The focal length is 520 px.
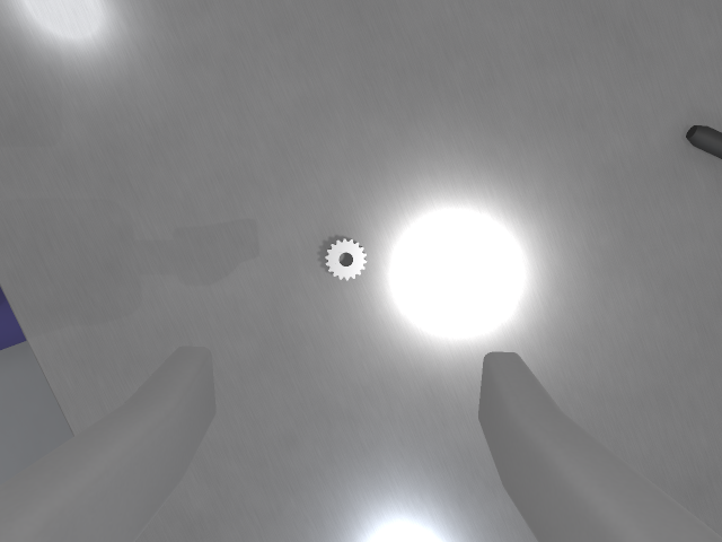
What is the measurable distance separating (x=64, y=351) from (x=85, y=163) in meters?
0.13

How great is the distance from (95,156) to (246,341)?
0.16 m

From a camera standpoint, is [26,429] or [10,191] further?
[26,429]

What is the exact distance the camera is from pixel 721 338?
0.38m

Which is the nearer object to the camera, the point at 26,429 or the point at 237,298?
the point at 237,298

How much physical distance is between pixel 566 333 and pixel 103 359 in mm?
326

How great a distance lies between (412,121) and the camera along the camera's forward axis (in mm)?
355

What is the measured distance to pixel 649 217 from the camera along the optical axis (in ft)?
1.21

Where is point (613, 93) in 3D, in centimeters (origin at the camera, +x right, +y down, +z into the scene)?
(17.4, -12.3, 36.0)

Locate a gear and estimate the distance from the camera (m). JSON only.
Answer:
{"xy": [345, 268], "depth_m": 0.343}

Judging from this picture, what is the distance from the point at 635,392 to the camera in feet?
1.24

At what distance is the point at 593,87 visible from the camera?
35.9cm

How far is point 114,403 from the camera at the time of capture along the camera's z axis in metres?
0.36

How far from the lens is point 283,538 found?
0.38 meters

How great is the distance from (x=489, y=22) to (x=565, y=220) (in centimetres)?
14.5

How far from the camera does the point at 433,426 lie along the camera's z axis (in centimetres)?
37.4

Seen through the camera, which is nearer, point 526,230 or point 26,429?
point 526,230

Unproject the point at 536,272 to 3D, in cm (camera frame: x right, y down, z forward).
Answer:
(12.4, 0.1, 36.8)
